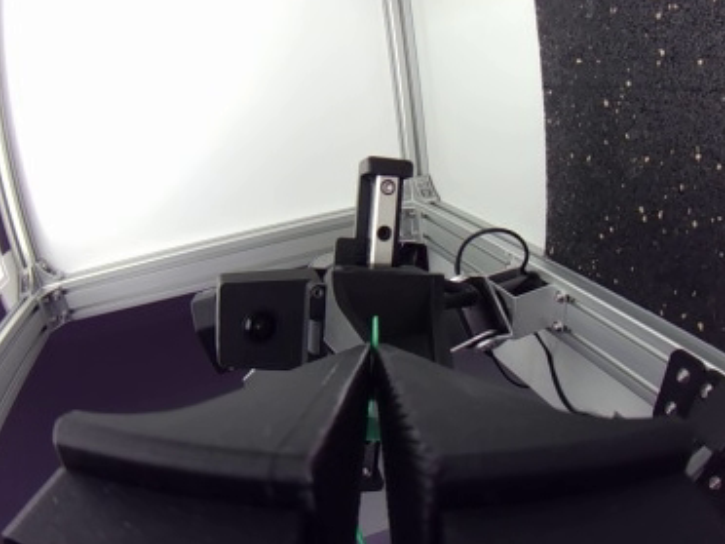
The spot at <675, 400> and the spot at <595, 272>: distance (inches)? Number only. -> 6.7
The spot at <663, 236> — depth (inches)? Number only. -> 13.0
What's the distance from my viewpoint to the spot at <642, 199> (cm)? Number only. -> 34.4
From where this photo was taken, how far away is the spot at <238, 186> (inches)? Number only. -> 29.4
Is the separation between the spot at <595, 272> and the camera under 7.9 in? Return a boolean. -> false
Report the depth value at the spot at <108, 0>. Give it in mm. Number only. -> 553
